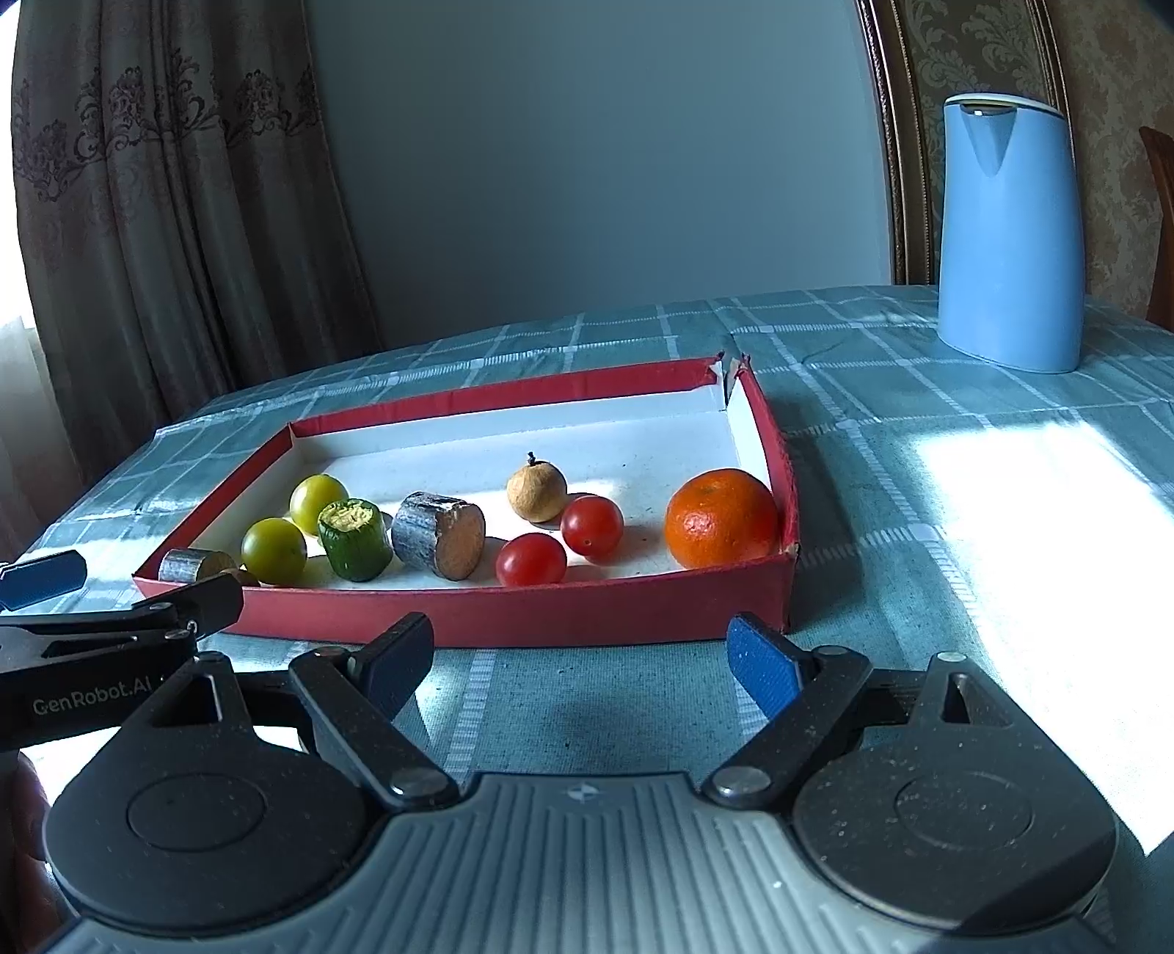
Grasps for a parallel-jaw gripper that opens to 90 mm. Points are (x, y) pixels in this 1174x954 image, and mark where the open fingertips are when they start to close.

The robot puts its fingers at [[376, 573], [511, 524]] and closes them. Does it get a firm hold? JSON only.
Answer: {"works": true}

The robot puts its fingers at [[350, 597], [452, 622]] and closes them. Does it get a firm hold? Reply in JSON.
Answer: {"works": false, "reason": "misses"}

